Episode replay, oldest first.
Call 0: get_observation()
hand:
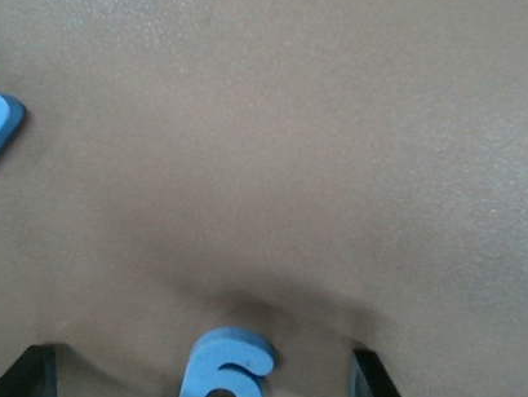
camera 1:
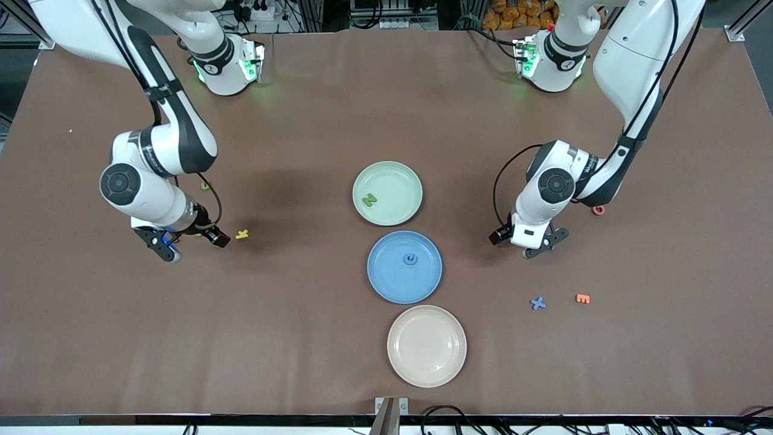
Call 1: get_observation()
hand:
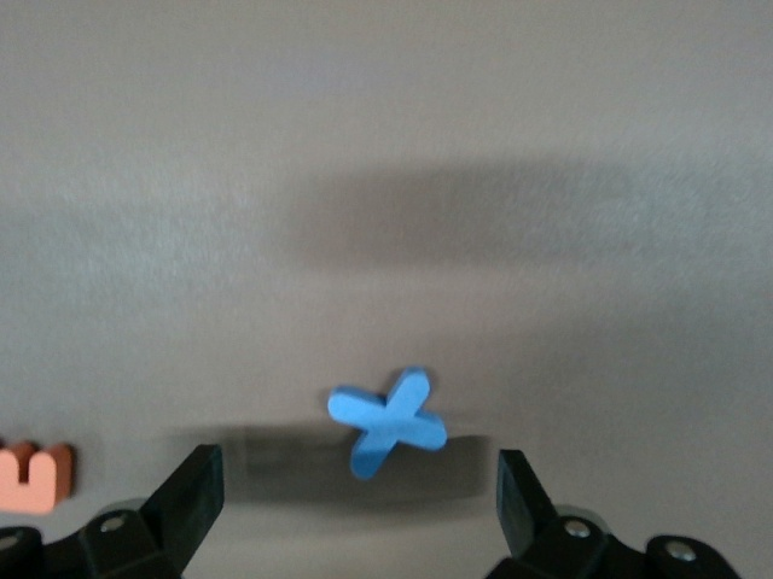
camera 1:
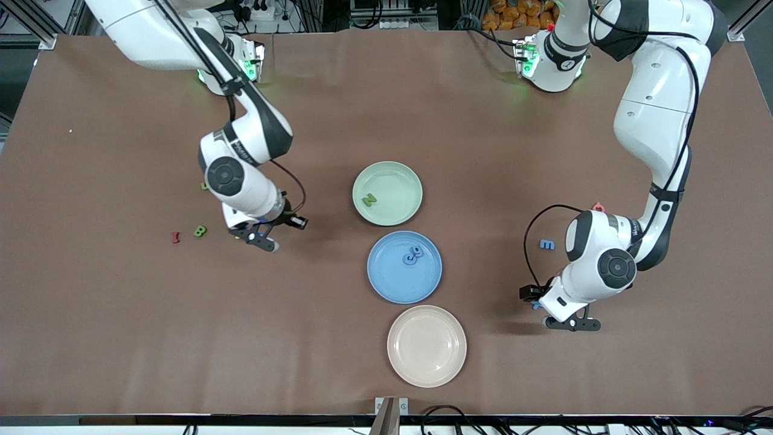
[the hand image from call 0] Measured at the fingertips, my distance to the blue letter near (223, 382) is 2.6 centimetres.
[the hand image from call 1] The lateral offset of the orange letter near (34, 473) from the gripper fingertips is 10.1 centimetres left.
